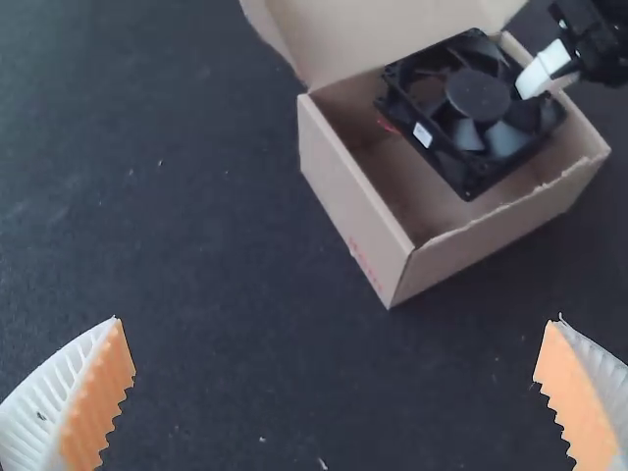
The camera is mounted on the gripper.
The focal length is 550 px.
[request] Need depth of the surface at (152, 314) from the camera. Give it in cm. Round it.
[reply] 35 cm.
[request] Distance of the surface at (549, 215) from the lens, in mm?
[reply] 384 mm.
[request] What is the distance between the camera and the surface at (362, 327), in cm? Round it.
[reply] 36 cm.
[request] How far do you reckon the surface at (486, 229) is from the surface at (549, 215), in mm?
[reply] 94 mm.
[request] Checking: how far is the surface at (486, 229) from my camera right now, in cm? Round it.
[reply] 32 cm.
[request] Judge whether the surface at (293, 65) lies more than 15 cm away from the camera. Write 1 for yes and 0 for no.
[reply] 1
